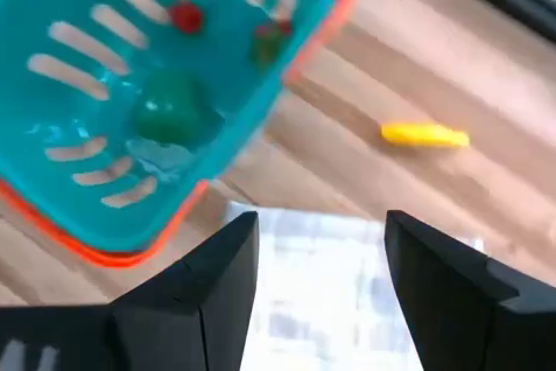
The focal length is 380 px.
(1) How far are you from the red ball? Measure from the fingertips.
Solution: Approx. 24.4 cm
